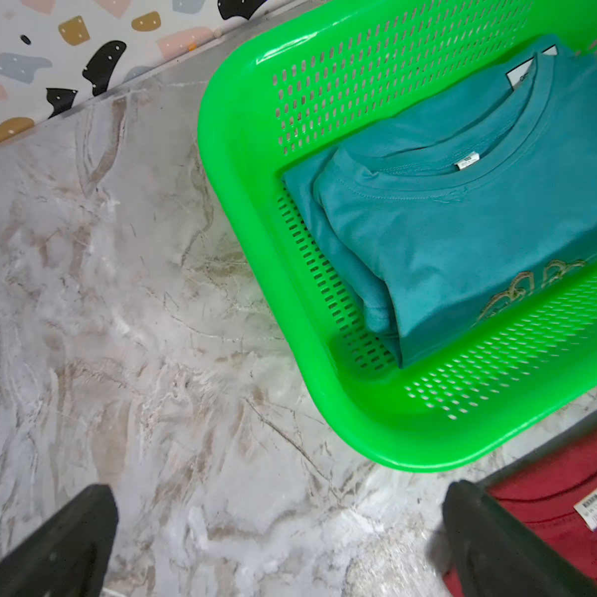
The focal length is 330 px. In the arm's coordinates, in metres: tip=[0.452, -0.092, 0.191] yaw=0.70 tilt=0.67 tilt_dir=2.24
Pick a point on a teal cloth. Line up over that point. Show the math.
Teal cloth: pixel (433, 237)
Where the gripper would land: (278, 420)
Offset right in the image ~ 0.119 m
Offset up in the image ~ 0.130 m
Image right, in the arm's axes = (cos(yaw), sin(yaw)) = (cos(0.70), sin(0.70)) = (0.765, 0.644)
Image up, in the arm's axes = (-sin(yaw), cos(yaw)) = (-0.644, 0.765)
Move = offset right * image right + offset up * image up = 0.119 * (0.765, 0.644) + 0.130 * (-0.644, 0.765) = (0.007, 0.176) m
Target = tip + move = (0.452, -0.092) + (0.007, 0.176) = (0.459, 0.084) m
Distance to move = sqrt(0.007**2 + 0.176**2) = 0.176 m
Lined up before moving (within 0.02 m)? 0.176 >= 0.02, so no
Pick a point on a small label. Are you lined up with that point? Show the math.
Small label: pixel (595, 508)
Where the gripper would land: (278, 420)
Offset right in the image ~ 0.236 m
Offset up in the image ~ -0.059 m
Image right, in the arm's axes = (cos(yaw), sin(yaw)) = (cos(0.70), sin(0.70)) = (0.765, 0.644)
Image up, in the arm's axes = (-sin(yaw), cos(yaw)) = (-0.644, 0.765)
Move = offset right * image right + offset up * image up = 0.236 * (0.765, 0.644) + (-0.059) * (-0.644, 0.765) = (0.219, 0.107) m
Target = tip + move = (0.452, -0.092) + (0.219, 0.107) = (0.671, 0.015) m
Distance to move = sqrt(0.219**2 + 0.107**2) = 0.244 m
Lined up (within 0.02 m)? 0.244 >= 0.02, so no
